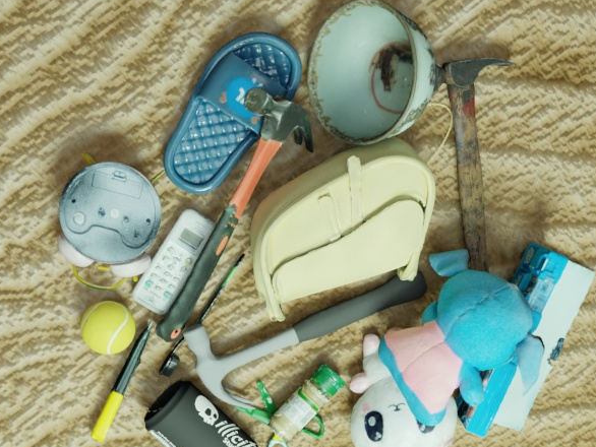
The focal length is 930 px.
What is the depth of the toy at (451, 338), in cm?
111.4
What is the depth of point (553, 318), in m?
1.133
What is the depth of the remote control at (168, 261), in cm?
114.5
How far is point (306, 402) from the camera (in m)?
1.171
